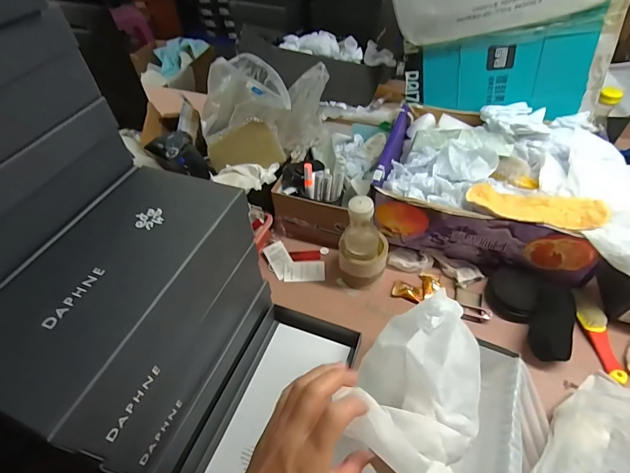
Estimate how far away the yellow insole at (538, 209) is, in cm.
58.0
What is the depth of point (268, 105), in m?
0.667
